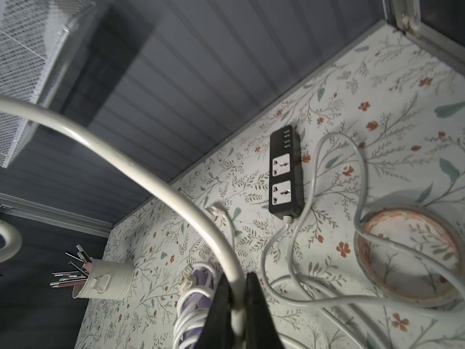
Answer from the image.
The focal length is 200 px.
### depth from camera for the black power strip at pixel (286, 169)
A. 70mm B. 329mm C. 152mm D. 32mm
B.

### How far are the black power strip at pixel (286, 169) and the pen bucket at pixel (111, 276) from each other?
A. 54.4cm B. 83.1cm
A.

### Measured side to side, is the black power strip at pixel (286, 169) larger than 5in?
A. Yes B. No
B.

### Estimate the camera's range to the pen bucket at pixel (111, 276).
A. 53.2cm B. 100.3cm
A.

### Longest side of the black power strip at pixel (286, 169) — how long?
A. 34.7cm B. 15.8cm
B.

